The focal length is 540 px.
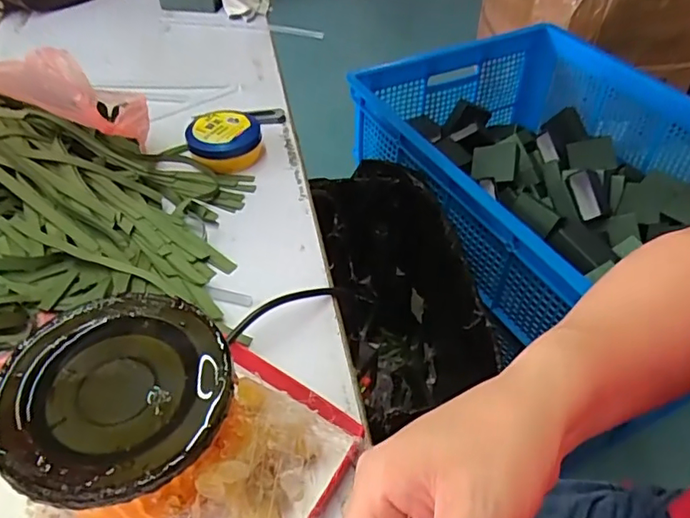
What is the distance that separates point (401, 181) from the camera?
987 millimetres

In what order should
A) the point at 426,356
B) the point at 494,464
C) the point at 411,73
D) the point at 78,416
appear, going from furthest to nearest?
the point at 411,73 > the point at 426,356 > the point at 78,416 > the point at 494,464

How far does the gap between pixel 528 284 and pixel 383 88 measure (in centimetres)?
56.4

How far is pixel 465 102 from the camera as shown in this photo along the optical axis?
132.8 centimetres

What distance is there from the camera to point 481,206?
0.88 metres

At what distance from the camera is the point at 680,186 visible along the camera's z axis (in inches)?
41.75

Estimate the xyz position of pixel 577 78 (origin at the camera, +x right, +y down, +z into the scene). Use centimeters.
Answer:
(55.7, -43.3, 131.0)

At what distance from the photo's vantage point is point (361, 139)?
1.20m

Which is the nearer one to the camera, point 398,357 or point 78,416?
point 78,416

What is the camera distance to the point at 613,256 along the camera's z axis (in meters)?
0.88

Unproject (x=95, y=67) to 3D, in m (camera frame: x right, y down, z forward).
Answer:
(-0.323, -0.248, 0.698)

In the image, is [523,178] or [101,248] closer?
[101,248]

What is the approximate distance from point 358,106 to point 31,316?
87.6cm

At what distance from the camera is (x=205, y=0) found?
799 mm

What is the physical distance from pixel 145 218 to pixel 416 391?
0.64m

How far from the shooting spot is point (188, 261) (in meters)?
0.43

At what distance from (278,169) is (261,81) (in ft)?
0.59

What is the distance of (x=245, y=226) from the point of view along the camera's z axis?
476 millimetres

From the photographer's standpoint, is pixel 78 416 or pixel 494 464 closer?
pixel 494 464

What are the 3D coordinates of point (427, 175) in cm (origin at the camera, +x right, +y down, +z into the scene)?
(15.2, -15.4, 100.3)

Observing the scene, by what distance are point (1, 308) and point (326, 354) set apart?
238 millimetres

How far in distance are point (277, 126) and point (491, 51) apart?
2.887ft

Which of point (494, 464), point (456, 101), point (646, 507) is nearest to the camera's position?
point (494, 464)
